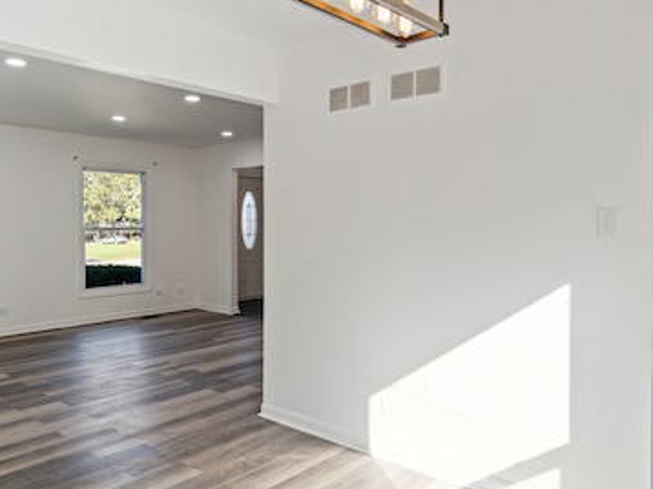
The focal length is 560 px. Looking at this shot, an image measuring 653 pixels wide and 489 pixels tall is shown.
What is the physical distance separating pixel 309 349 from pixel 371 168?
1260mm

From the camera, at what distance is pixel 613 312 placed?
105 inches

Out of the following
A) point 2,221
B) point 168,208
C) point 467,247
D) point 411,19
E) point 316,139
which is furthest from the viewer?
point 168,208

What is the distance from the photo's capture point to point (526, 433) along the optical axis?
291 cm

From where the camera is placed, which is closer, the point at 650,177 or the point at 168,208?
the point at 650,177

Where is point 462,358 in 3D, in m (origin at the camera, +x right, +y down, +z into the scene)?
(0.70, 0.60, 3.08)

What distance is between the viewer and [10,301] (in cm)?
647

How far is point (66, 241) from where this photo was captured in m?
7.00

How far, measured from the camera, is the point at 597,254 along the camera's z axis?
8.85 ft

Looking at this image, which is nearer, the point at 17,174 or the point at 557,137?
the point at 557,137

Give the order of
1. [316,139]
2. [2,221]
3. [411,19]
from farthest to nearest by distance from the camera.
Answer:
1. [2,221]
2. [316,139]
3. [411,19]

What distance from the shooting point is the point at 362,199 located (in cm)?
344

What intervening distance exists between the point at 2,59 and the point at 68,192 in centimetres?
353

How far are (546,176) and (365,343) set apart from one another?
4.57ft

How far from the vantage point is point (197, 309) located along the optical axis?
8.56 metres

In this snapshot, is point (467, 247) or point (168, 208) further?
point (168, 208)

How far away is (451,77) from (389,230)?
904mm

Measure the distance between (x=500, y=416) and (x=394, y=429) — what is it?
64 centimetres

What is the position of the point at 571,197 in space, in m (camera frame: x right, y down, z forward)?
(1.12, -0.22, 2.75)

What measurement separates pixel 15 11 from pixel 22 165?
4682mm

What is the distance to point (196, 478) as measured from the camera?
2.98 m

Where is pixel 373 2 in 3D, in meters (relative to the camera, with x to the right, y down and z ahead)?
(0.12, -0.67, 1.55)

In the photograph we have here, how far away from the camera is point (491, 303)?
2981 mm
